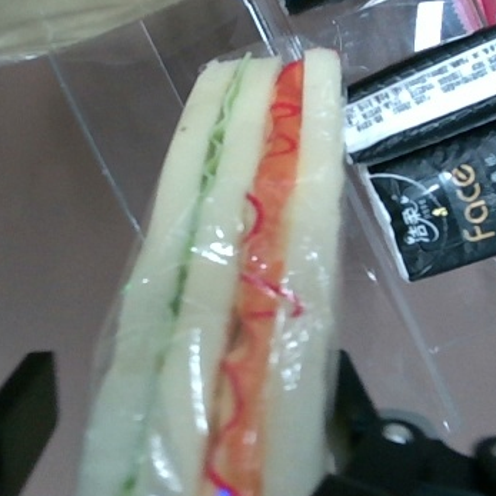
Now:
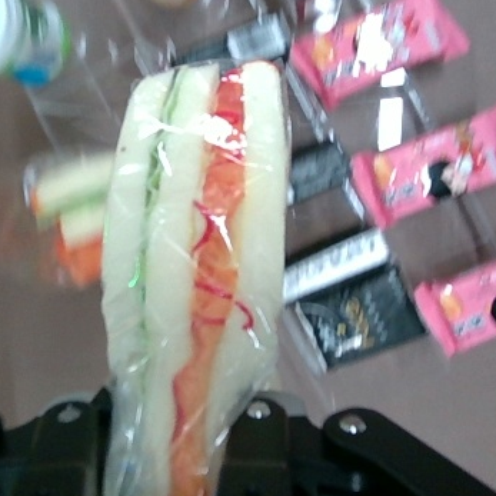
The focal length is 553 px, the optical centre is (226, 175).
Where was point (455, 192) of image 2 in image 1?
out of view
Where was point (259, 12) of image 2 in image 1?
out of view
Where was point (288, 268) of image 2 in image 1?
[360, 95]
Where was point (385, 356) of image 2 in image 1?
[465, 276]
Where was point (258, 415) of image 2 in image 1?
on the gripper
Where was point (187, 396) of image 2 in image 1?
moved
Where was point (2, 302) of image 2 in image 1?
out of view
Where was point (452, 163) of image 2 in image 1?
out of view
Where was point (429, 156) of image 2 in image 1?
out of view
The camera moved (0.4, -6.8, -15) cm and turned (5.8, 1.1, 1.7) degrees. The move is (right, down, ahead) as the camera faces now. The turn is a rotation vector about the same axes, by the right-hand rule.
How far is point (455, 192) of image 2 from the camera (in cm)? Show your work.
Match in image 1: out of view, so can't triangulate
Depth: about 40.2 cm
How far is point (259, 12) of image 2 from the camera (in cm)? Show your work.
Match in image 1: out of view, so can't triangulate
Depth: about 45.9 cm
